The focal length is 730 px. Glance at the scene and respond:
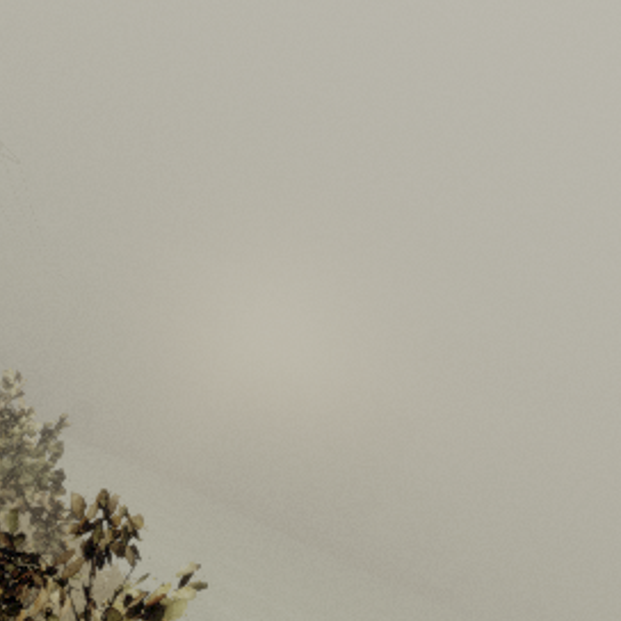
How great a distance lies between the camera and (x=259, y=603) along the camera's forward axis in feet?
83.5

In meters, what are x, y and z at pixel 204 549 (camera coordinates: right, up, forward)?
(-4.77, -9.70, 32.72)

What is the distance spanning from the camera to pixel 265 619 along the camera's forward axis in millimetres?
23078

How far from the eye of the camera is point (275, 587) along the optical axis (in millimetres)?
31751

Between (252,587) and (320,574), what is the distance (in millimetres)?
17432

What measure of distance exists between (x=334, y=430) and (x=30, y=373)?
31.1m

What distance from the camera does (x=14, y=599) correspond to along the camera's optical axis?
3056 mm
